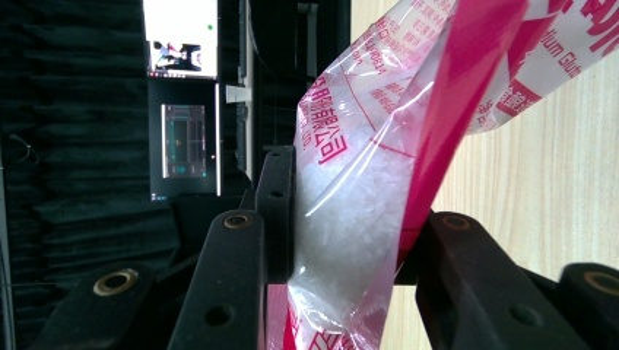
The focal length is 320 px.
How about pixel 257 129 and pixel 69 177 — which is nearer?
pixel 257 129

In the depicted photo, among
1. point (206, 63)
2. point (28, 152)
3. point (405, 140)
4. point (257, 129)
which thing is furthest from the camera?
point (28, 152)

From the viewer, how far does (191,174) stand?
1.639m

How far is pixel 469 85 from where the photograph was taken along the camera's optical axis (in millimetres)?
63

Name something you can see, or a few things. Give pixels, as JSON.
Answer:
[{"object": "pink-and-clear bag", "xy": [380, 181]}]

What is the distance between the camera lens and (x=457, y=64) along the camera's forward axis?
62 mm

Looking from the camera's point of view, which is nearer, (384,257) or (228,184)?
(384,257)

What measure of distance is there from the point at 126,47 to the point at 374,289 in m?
2.125

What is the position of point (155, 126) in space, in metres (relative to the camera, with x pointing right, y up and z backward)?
(-0.770, 0.244, -1.593)

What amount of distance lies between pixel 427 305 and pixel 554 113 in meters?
0.214

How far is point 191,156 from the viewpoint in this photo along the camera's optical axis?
1632mm

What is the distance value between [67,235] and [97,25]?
120.3cm

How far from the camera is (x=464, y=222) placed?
0.256ft

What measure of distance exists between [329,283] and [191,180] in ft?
5.510

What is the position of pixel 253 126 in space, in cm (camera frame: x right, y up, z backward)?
(-21.0, 18.6, -121.8)

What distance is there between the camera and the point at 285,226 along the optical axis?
80mm

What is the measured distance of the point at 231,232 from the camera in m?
0.071

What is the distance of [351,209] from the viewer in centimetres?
7.5
